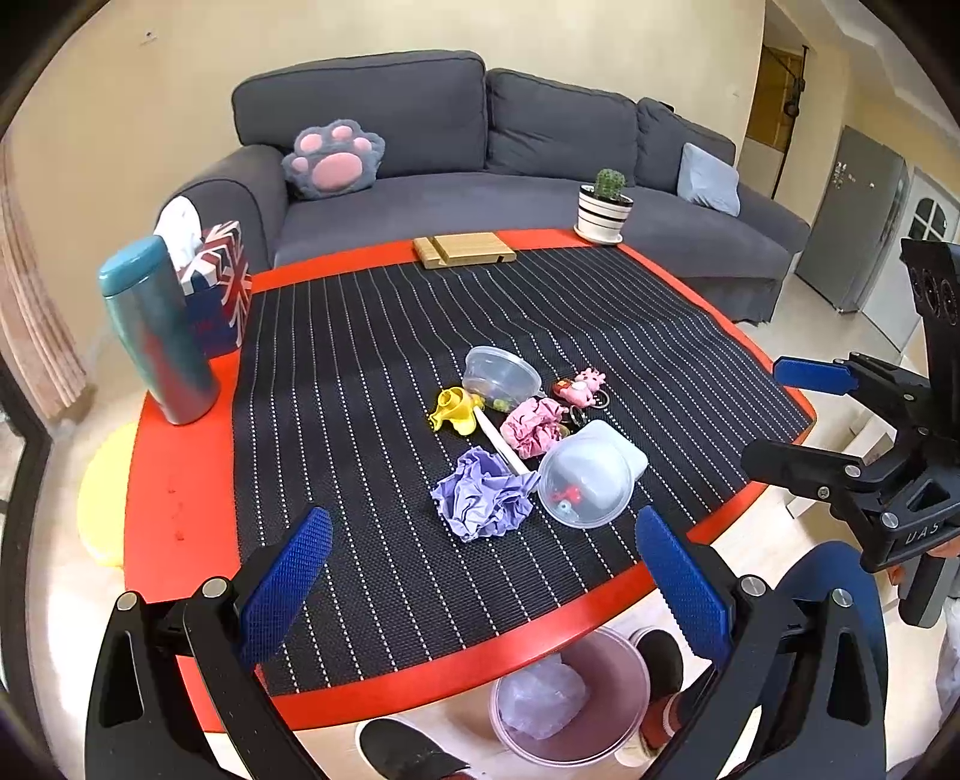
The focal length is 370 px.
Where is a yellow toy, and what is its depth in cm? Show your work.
Position in the image: (453, 411)
Edge pixels: (436, 405), (475, 417)
Size in pixels = √((475 - 436)² + (417 - 405)²) = 41 px
Actual size ≈ 3.0 cm
Depth = focal length · actual size / size in pixels = 370 · 3.0 / 41 = 27.1 cm
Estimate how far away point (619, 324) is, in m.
0.395
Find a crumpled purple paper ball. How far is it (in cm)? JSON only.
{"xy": [483, 501], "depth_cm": 20.4}
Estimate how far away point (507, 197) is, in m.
0.853
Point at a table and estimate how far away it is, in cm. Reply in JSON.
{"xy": [180, 480], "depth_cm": 21.5}
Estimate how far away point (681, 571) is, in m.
0.078
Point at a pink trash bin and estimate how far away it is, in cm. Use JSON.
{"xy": [570, 696], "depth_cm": 46.4}
